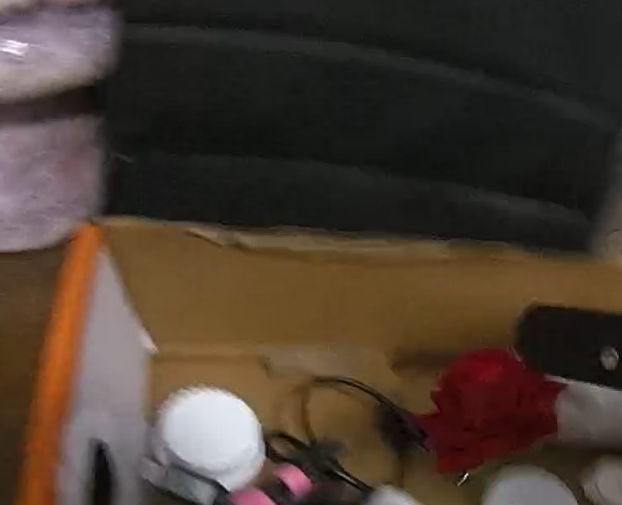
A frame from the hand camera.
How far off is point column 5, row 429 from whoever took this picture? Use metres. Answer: approx. 0.221 metres
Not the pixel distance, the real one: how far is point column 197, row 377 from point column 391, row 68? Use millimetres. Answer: approx. 159 millimetres
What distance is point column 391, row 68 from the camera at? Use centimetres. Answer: approx. 27.1 centimetres
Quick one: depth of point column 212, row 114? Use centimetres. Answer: approx. 27.7 centimetres
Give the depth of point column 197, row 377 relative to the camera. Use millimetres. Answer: approx. 246 millimetres
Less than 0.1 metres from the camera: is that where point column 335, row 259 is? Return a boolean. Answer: false
